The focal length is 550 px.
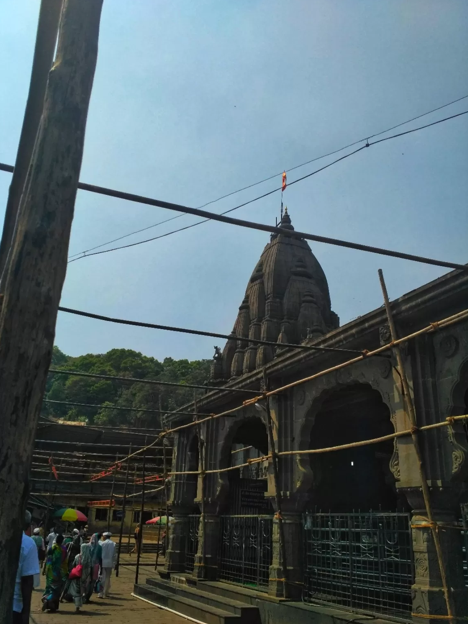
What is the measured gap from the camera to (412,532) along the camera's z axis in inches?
305

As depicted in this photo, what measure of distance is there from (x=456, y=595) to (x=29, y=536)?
5331mm

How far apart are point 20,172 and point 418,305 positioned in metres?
6.00

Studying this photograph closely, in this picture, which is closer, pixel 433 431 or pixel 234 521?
pixel 433 431

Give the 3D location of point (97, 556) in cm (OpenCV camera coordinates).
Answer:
(-305, 545, 1236)

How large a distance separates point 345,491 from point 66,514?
16.4 meters

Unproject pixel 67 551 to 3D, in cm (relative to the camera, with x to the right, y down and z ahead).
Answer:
(-360, 519, 1201)

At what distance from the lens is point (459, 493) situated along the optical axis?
24.7 feet

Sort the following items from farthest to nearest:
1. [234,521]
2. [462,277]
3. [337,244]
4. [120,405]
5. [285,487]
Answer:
[120,405], [234,521], [285,487], [462,277], [337,244]

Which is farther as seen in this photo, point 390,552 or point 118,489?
point 118,489

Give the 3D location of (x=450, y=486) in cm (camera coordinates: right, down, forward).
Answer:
(292, 236, 748)

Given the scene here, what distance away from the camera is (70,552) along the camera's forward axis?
12270 mm

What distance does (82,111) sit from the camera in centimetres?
363

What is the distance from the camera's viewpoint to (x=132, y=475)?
26136 millimetres

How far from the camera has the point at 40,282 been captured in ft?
10.5

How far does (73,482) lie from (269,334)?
9.74 metres

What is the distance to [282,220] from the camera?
1094 inches

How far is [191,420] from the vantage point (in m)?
16.6

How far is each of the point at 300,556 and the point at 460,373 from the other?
16.7 ft

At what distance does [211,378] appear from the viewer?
85.3 ft

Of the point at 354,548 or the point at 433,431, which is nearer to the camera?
the point at 433,431

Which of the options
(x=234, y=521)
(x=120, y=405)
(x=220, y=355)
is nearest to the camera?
(x=234, y=521)

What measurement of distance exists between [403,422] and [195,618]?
582 cm
